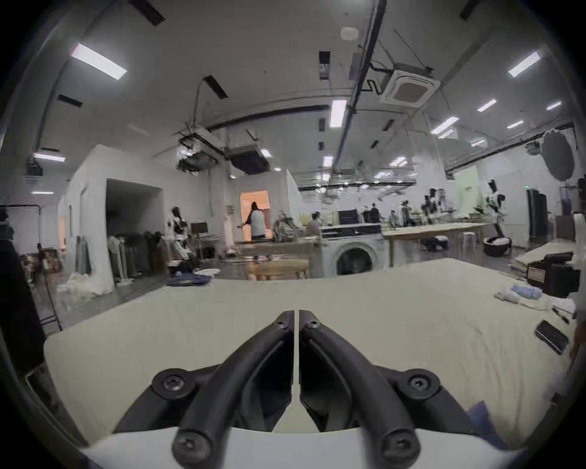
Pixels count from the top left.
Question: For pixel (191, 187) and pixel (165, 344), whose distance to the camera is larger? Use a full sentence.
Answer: For pixel (191, 187) versus pixel (165, 344), the deeper object is pixel (191, 187).

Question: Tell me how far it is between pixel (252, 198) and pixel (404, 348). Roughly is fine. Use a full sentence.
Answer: The distance from pixel (252, 198) to pixel (404, 348) is 23 feet.

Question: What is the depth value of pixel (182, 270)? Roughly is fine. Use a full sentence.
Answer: The range from the camera to pixel (182, 270) is 10 feet.

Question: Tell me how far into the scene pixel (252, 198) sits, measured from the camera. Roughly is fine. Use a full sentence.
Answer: The camera is separated from pixel (252, 198) by 22 feet.

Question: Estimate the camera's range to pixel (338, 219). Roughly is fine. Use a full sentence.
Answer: Seen from the camera, pixel (338, 219) lies at a depth of 27 feet.

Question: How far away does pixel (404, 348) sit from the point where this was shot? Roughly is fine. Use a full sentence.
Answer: In this image, the depth of pixel (404, 348) is roughly 1 foot.

